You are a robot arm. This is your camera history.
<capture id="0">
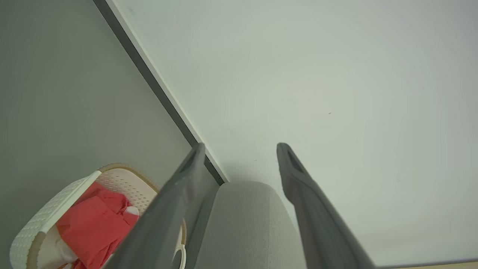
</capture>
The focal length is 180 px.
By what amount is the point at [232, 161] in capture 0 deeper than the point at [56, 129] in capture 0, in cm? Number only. 40.2
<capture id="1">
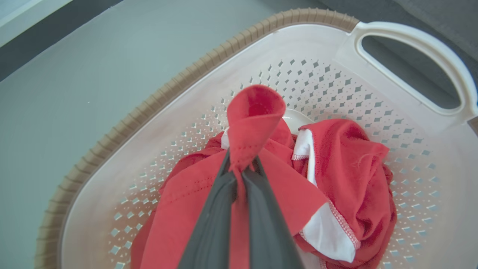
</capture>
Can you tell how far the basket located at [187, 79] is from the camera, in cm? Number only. 12.9
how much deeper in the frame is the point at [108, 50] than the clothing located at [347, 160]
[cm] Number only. 10.8
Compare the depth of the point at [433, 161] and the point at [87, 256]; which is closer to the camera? point at [87, 256]
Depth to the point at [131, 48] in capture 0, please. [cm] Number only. 55.0
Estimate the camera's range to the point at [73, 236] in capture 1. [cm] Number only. 10.9
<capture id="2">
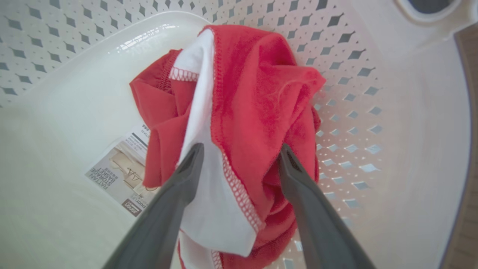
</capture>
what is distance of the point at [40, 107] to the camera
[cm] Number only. 12.1
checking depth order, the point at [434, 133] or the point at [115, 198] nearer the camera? point at [434, 133]
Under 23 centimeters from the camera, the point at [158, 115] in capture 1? Yes
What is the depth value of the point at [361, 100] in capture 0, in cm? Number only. 57.1
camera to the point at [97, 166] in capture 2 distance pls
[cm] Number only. 13.4
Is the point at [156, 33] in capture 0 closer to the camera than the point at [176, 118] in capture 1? No
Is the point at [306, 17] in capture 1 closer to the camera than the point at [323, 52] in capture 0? Yes
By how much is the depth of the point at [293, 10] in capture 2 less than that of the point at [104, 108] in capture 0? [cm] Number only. 37.7
